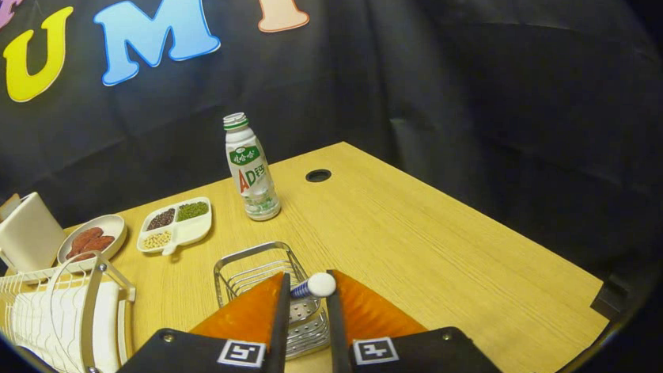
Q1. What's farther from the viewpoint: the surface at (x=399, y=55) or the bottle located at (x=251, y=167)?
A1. the surface at (x=399, y=55)

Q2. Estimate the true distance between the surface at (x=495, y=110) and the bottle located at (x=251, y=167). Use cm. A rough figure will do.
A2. 63 centimeters

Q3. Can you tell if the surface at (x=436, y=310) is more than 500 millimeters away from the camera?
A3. nope

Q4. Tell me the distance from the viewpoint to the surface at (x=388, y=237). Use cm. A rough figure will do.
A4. 33 centimeters

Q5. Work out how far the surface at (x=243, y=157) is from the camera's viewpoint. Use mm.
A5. 353 millimeters

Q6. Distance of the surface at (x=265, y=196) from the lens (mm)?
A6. 397 millimeters

